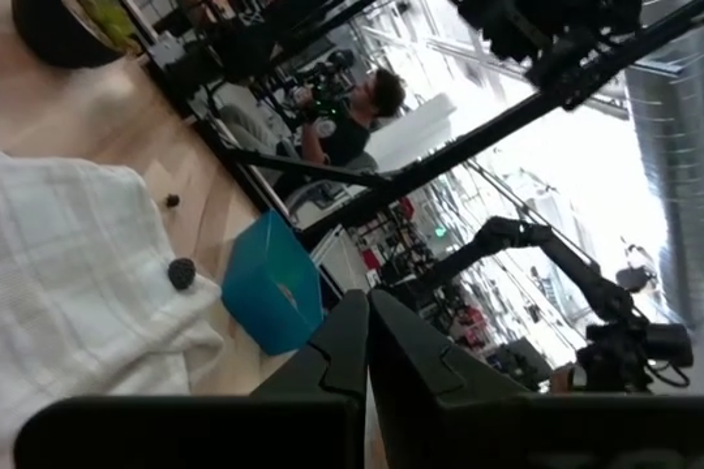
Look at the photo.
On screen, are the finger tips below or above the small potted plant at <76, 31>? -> below
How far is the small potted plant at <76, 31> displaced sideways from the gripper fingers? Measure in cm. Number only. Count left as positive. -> 25.4
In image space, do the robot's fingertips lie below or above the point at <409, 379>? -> above
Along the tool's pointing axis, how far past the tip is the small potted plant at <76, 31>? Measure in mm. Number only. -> 337
